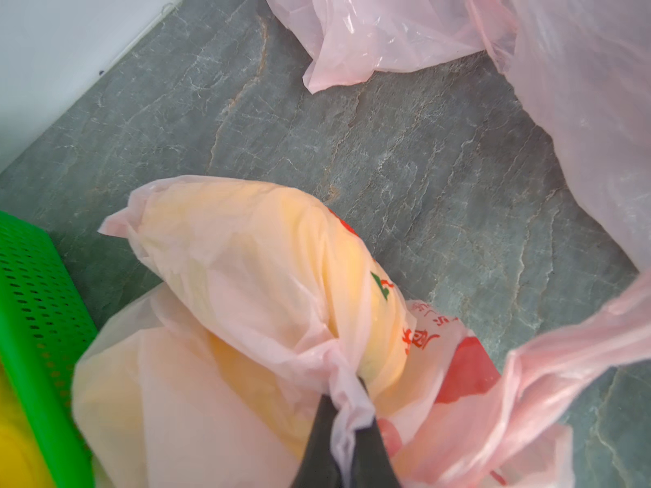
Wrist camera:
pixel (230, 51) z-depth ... 31 cm
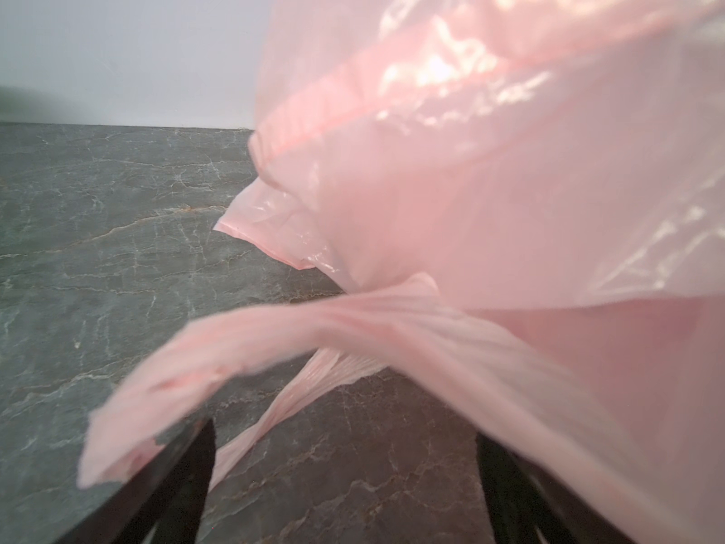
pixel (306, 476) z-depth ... 15 cm
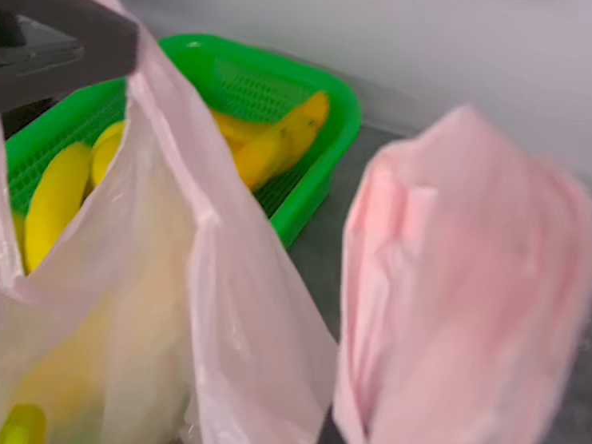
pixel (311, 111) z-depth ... 45 cm
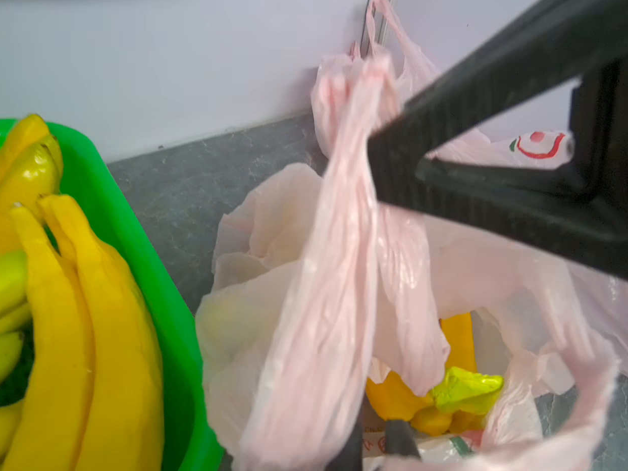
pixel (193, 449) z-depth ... 19 cm
